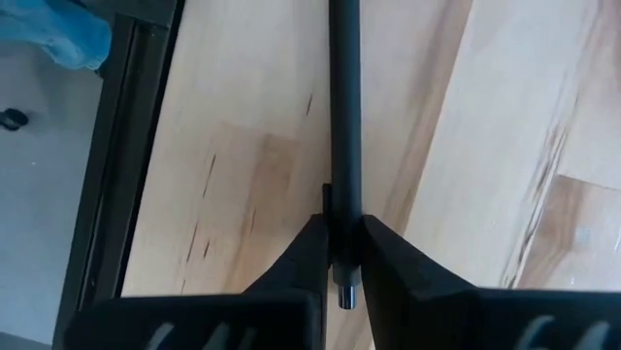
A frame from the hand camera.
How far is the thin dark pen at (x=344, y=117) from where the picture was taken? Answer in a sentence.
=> The range from the camera to the thin dark pen at (x=344, y=117) is 8.3 centimeters.
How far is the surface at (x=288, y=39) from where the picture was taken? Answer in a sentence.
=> The range from the camera to the surface at (x=288, y=39) is 8.2 centimeters.
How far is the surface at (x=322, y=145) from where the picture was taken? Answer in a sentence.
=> The range from the camera to the surface at (x=322, y=145) is 8.5 centimeters.
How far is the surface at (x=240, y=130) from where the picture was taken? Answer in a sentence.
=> The range from the camera to the surface at (x=240, y=130) is 8.5 centimeters.
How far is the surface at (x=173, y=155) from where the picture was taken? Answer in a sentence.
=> The range from the camera to the surface at (x=173, y=155) is 8.6 centimeters.
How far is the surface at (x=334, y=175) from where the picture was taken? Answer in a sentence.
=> The range from the camera to the surface at (x=334, y=175) is 8.6 centimeters.
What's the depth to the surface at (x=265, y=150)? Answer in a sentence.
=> By my estimate, the surface at (x=265, y=150) is 8.6 centimeters from the camera.
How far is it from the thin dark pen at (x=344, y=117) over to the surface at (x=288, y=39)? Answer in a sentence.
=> The straight-line distance between the thin dark pen at (x=344, y=117) and the surface at (x=288, y=39) is 2.5 centimeters.
